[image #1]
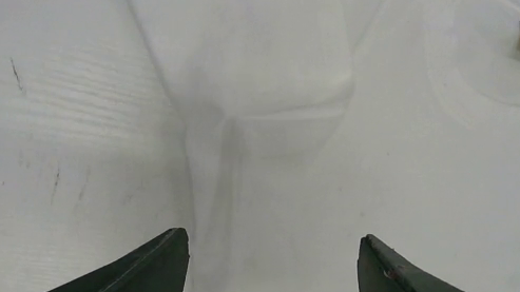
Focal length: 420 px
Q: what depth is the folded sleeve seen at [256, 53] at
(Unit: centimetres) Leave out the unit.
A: 26.0
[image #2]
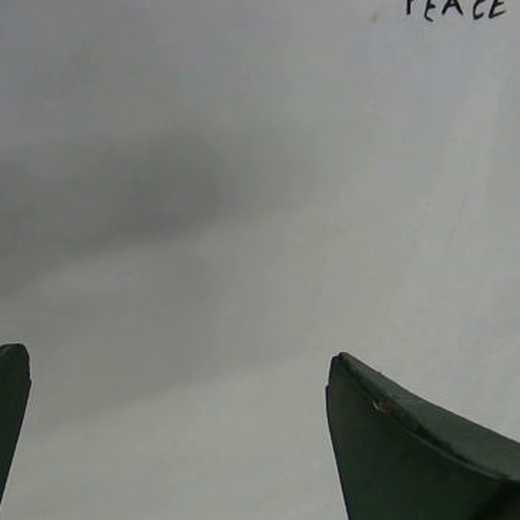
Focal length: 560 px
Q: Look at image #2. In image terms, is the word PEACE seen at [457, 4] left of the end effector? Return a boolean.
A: False
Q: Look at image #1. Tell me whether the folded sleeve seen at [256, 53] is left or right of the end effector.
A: left
